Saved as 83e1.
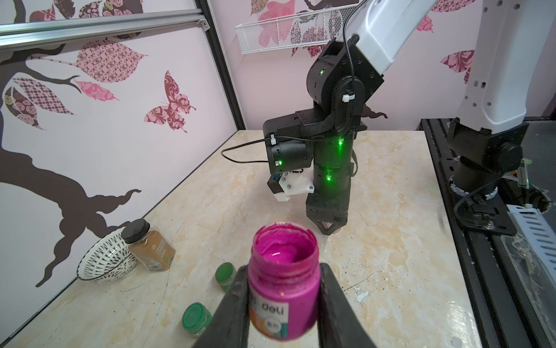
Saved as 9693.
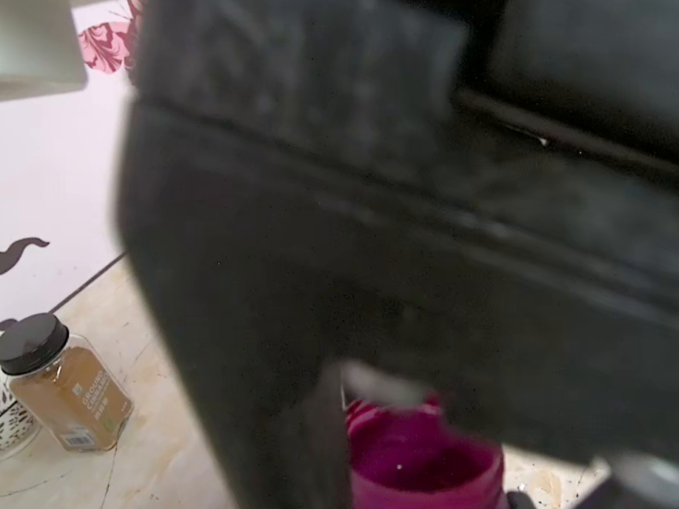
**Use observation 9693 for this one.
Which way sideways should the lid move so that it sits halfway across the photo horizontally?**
right

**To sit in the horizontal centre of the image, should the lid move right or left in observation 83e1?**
right

